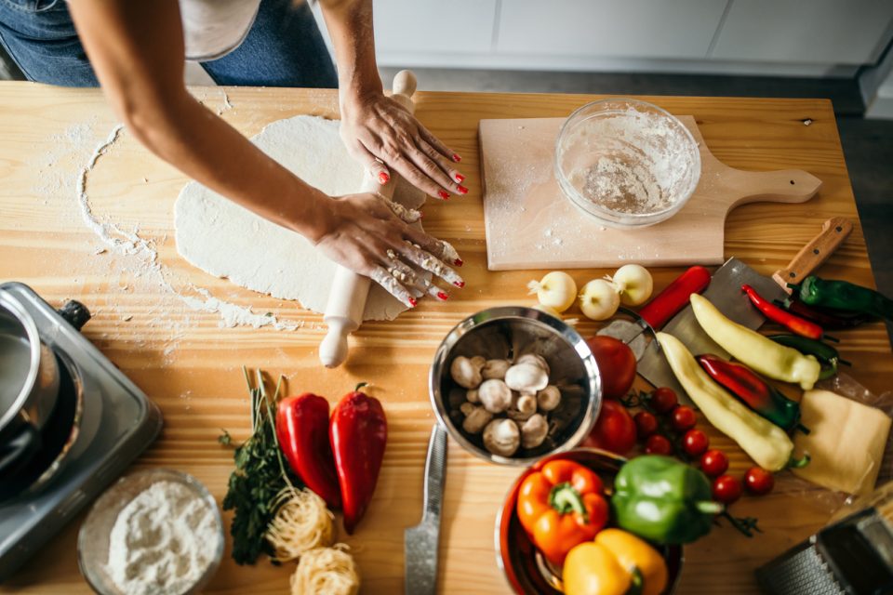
[INFO] the point at (149, 184) observed depth: 98.4 cm
[INFO] the rolled dough observed depth: 94.9 cm
[INFO] the red bell pepper at (357, 451) observed depth: 78.6 cm
